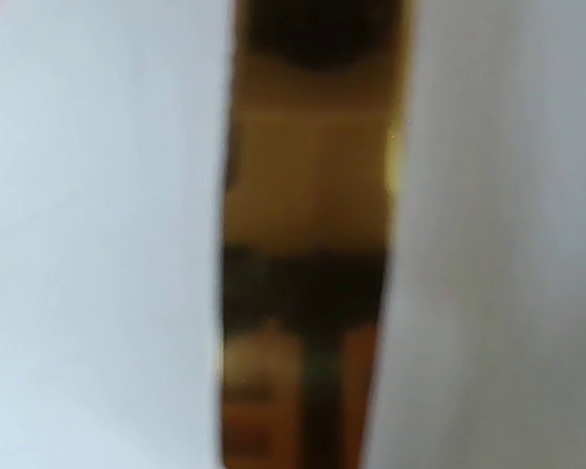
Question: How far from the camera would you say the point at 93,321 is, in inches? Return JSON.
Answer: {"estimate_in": 4.7}

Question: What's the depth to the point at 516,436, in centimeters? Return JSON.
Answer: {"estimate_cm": 8.6}

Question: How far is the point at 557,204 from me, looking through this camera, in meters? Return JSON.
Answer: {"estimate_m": 0.078}

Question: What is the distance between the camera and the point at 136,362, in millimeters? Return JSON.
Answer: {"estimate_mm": 116}

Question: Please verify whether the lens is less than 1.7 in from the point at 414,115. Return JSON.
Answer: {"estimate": false}

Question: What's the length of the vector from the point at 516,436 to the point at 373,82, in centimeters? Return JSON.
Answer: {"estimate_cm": 5.1}

